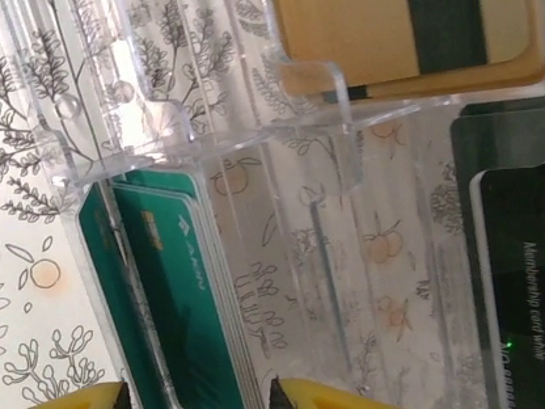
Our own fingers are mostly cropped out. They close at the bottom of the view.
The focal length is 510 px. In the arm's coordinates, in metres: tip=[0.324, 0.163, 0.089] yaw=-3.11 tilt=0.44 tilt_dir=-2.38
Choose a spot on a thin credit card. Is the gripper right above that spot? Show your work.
Thin credit card: pixel (543, 216)
Going straight down, the gripper lands at: (130, 301)
Offset right in the image ~ 0.070 m
Offset up in the image ~ 0.031 m
Image right, in the arm's axes = (cos(yaw), sin(yaw)) = (cos(-3.11), sin(-3.11)) = (-1.000, -0.032)
Image up, in the arm's axes = (-sin(yaw), cos(yaw)) = (0.032, -1.000)
Move = offset right * image right + offset up * image up = 0.070 * (-1.000, -0.032) + 0.031 * (0.032, -1.000) = (-0.069, -0.033) m
Target = tip + move = (0.324, 0.163) + (-0.069, -0.033) = (0.255, 0.130) m
Distance to move = sqrt((-0.069)**2 + (-0.033)**2) = 0.076 m
Lined up (within 0.02 m)? 0.076 >= 0.02, so no
